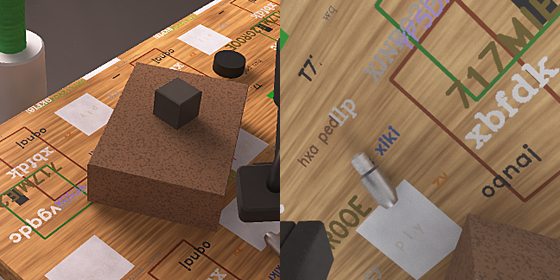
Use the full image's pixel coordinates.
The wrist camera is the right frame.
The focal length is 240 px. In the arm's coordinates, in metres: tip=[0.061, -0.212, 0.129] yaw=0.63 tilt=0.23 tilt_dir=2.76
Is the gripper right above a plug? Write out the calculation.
Plug: at (374, 180)
Spot straight below the gripper: (361, 179)
Offset right in the picture ~ 0.015 m
Offset up in the picture ~ 0.007 m
Picture right, in the arm's axes = (cos(yaw), sin(yaw)) = (cos(0.63), sin(0.63)) = (0.808, 0.589)
Picture up, in the arm's axes = (-sin(yaw), cos(yaw)) = (-0.589, 0.808)
Move = offset right * picture right + offset up * picture up = 0.015 * (0.808, 0.589) + 0.007 * (-0.589, 0.808) = (0.008, 0.014) m
Target = tip + move = (0.061, -0.212) + (0.008, 0.014) = (0.069, -0.198) m
Distance to move = sqrt(0.008**2 + 0.014**2) = 0.016 m
Lined up (within 0.02 m)? 0.016 < 0.02, so yes
